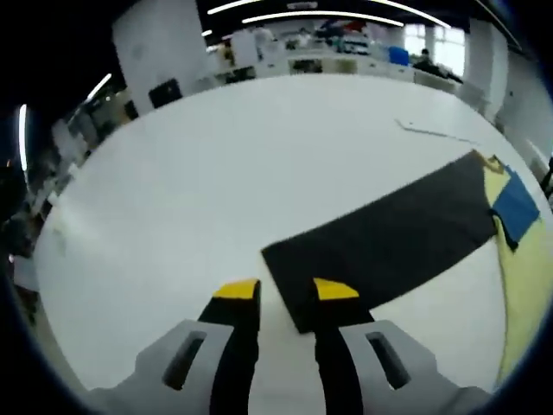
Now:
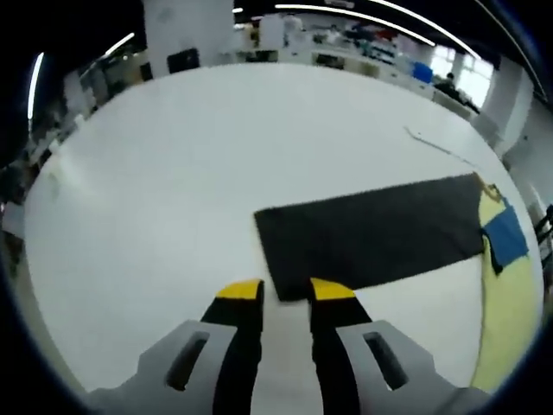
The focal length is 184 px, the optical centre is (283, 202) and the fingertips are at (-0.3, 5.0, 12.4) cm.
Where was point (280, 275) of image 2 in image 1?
[292, 299]
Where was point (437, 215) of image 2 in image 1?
[445, 208]
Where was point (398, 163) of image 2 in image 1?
[396, 162]
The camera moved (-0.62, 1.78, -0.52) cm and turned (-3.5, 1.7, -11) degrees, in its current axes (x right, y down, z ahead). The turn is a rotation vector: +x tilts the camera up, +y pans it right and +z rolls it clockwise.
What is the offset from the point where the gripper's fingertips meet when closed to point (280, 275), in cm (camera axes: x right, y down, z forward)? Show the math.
In image 1: (292, 299)
Lens distortion: too large to triangulate
Depth ≈ 13.6 cm
Right of the camera ≈ -0.2 cm
Down from the camera ≈ 5.7 cm
From the fingertips = (right, down, depth) − fingertips = (-0.2, 5.7, 13.6) − (-0.3, 5.0, 12.4) = (0.1, 0.7, 1.2) cm
Would the fingertips close on that exact spot? maybe
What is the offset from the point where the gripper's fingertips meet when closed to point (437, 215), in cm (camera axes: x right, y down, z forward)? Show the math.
In image 1: (445, 208)
Lens distortion: too large to triangulate
Depth ≈ 17.0 cm
Right of the camera ≈ 19.3 cm
Down from the camera ≈ 1.6 cm
From the fingertips = (right, down, depth) − fingertips = (19.3, 1.6, 17.0) − (-0.3, 5.0, 12.4) = (19.6, -3.4, 4.6) cm
Would the fingertips close on that exact spot? no
